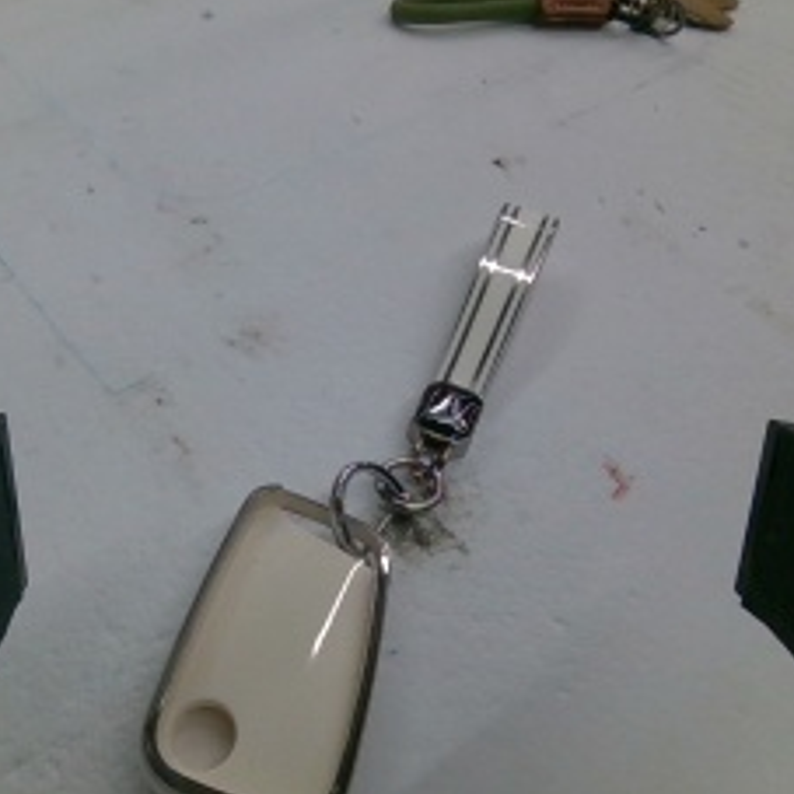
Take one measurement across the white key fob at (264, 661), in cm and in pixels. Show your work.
True size: about 3.8 cm
Edge pixels: (183, 631), (364, 698)
Size in the image = sqrt((364 - 183)^2 + (698 - 631)^2) = 193 px
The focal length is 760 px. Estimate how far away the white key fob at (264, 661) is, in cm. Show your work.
Distance from the camera = focal length * true size / size in the image = 760 * 3.8 / 193 = 15.0 cm
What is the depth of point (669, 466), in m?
0.200
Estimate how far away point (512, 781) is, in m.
0.151
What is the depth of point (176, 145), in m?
0.277
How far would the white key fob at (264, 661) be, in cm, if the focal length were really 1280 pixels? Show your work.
Distance from the camera = focal length * true size / size in the image = 1280 * 3.8 / 193 = 25.2 cm
